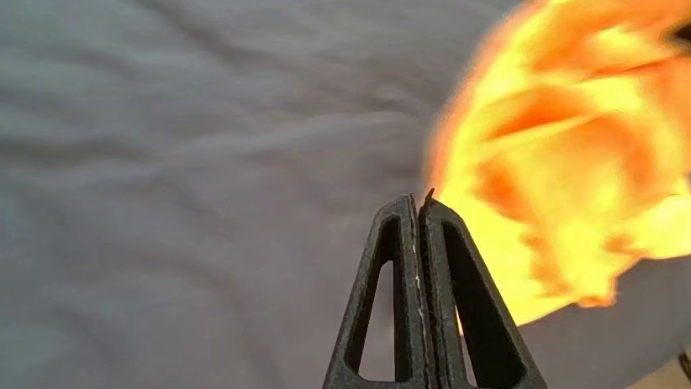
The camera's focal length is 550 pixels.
Input: Checking: how far is pixel (x=178, y=358) from my camera right now (inches)?
Output: 10.2
Input: Please compare pixel (x=507, y=336) and pixel (x=688, y=82) and say which is nearer to the camera.
Output: pixel (x=507, y=336)
Input: Pixel (x=683, y=259) is it farther from camera than pixel (x=203, y=63)? Return a boolean.
Output: true
Input: Please tell me the depth of pixel (x=96, y=90) as seen from the camera. Give it in inches.
Output: 12.1
Input: Pixel (x=13, y=200) is how far from the camera (inches)?
Output: 10.4
